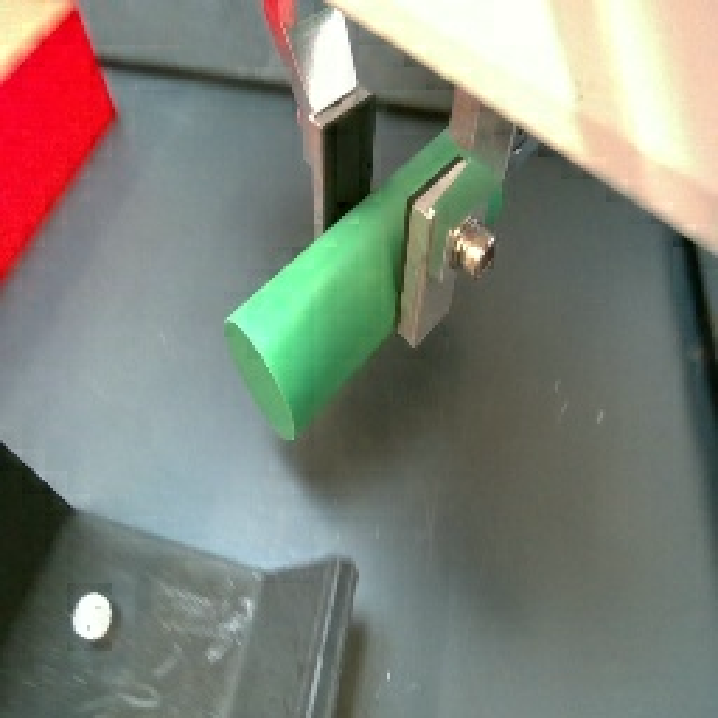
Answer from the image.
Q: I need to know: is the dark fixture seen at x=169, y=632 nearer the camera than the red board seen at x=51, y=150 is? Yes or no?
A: yes
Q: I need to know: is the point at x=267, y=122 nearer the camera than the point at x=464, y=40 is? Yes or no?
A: no
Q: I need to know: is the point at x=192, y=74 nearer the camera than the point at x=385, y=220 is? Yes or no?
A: no
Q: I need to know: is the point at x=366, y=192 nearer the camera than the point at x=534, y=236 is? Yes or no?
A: yes
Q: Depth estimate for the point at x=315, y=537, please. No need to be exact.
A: 149 mm
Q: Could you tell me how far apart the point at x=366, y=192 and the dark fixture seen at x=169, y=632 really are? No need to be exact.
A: 125 mm
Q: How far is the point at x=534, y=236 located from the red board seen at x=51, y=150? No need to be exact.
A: 247 mm
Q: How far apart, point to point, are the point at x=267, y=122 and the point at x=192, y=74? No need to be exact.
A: 64 mm
